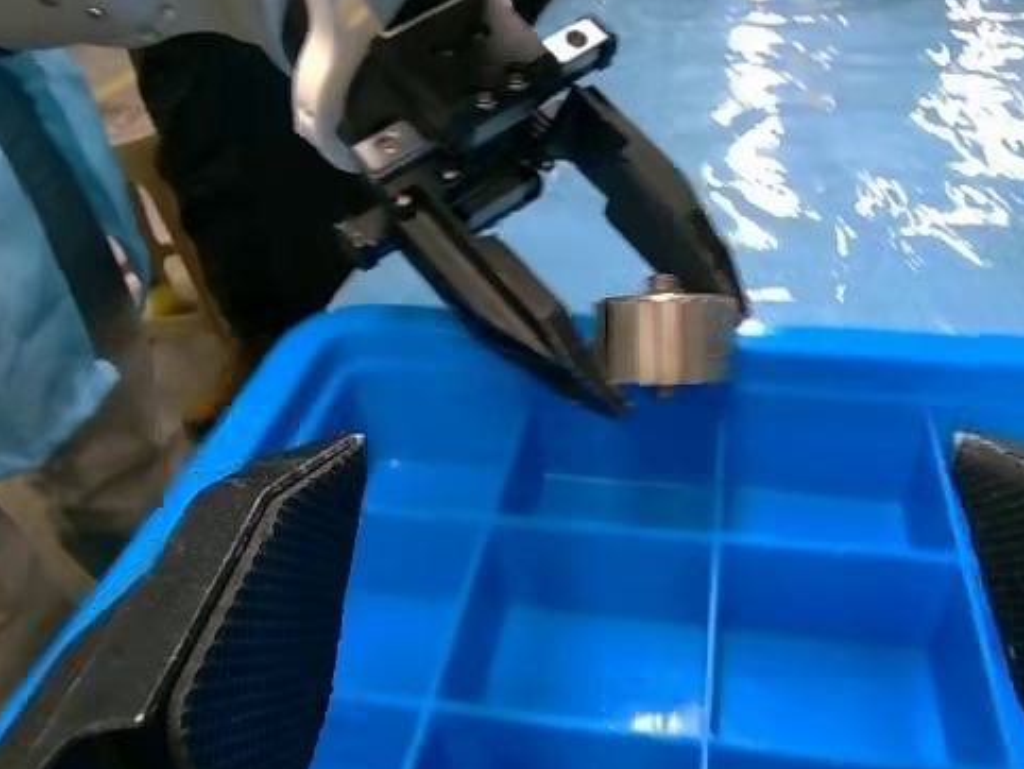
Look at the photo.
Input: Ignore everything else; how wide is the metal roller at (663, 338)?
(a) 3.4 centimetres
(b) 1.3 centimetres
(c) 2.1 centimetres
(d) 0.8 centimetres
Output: (a) 3.4 centimetres
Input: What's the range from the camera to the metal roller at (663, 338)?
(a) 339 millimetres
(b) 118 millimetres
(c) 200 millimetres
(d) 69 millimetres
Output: (c) 200 millimetres
